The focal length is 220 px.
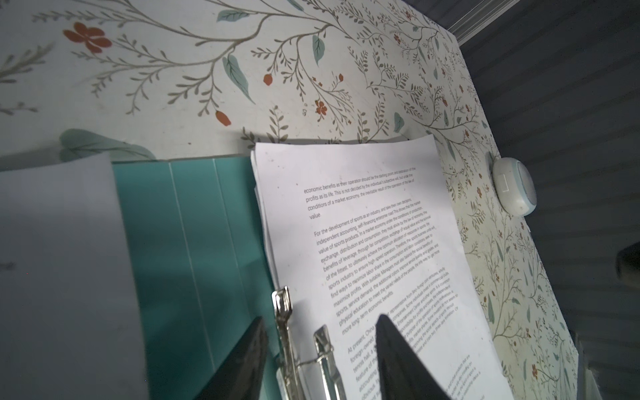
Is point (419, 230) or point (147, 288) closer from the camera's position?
point (147, 288)

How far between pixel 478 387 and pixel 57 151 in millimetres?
347

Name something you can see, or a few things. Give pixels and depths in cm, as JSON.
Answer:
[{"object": "raised clip", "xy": [284, 311], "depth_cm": 11.3}]

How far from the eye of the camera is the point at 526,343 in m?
0.328

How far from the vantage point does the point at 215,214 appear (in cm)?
11.9

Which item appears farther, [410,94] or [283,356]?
[410,94]

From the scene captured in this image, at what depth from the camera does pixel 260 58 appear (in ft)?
0.539

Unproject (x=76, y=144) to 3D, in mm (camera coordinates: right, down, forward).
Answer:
(-103, -22, 94)

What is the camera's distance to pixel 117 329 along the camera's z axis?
76mm

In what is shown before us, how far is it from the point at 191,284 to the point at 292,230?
0.058 m

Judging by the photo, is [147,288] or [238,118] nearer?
[147,288]

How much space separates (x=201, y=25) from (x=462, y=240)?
331mm

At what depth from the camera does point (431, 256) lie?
0.225 metres

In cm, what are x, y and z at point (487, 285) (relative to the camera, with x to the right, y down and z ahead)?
(22.2, 10.6, 29.8)

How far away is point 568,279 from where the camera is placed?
50.8cm

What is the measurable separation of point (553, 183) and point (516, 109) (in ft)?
0.578

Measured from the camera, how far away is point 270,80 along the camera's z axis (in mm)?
165
